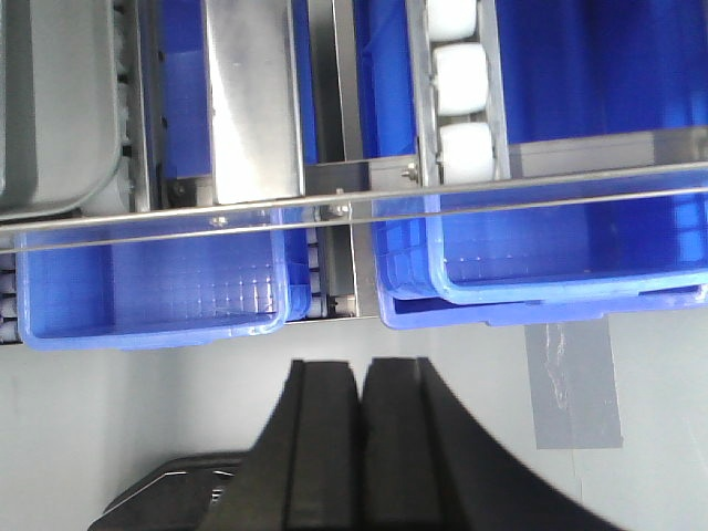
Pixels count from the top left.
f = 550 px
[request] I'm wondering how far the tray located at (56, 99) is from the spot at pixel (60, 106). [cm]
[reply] 0.4 centimetres
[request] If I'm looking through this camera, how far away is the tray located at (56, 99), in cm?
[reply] 25.2 centimetres
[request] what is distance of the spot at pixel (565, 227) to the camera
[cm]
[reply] 77.4 centimetres
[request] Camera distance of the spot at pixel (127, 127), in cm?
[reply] 25.1 centimetres
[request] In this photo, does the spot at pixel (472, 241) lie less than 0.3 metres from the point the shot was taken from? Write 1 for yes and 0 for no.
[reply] 0
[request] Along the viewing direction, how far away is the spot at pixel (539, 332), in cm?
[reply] 108.9 centimetres
